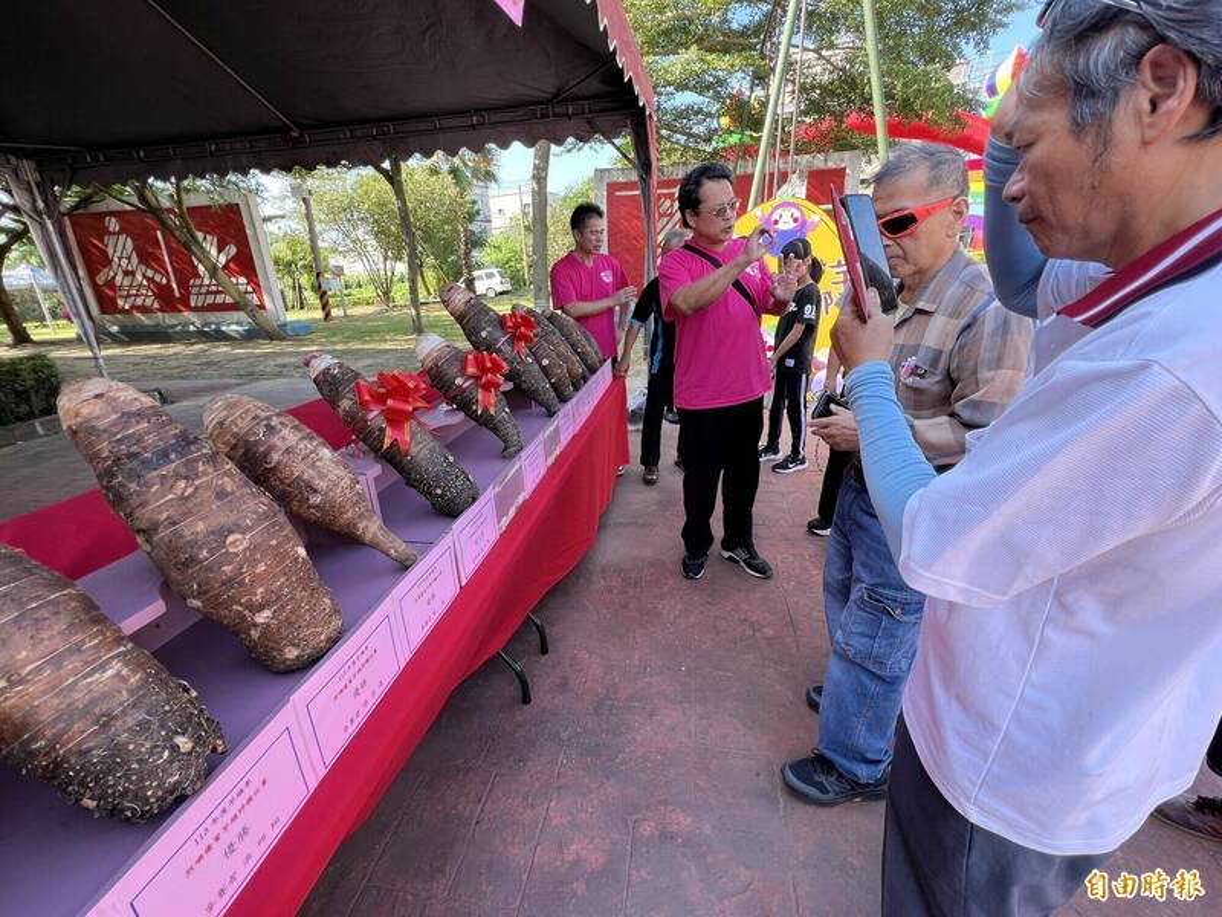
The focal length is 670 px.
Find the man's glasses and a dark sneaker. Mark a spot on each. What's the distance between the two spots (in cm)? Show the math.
Man's glasses: pixel (911, 217), depth ≈ 121.2 cm
Dark sneaker: pixel (828, 783), depth ≈ 150.0 cm
Offset in the image plane ≈ 116.1 cm
Depth offset = 150.0 - 121.2 = 28.8 cm
Total distance = √(offset in the image plane² + depth offset²) = √(116.1² + 28.8²) = 119.6 cm
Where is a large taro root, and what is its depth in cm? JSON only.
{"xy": [202, 523], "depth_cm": 83.7}
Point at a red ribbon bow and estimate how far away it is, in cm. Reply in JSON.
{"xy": [394, 404], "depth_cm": 120.4}
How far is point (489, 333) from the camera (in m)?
1.807
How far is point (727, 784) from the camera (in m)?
1.544
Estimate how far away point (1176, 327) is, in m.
0.572
